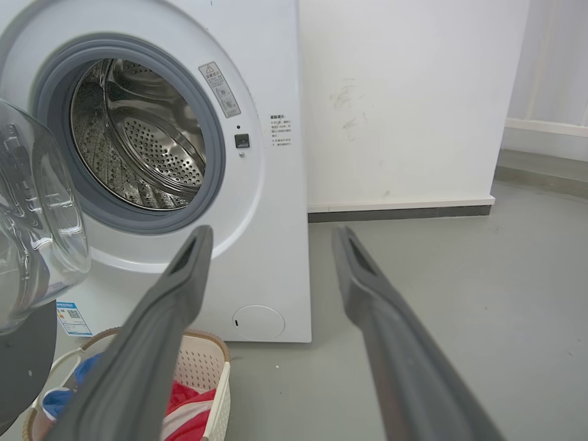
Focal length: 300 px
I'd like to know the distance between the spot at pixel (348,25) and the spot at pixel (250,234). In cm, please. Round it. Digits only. 73
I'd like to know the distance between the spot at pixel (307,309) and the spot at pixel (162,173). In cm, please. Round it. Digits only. 60
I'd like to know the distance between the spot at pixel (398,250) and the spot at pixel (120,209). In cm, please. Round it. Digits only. 83
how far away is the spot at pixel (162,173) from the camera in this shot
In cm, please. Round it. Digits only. 90
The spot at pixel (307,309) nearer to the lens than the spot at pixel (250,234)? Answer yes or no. no
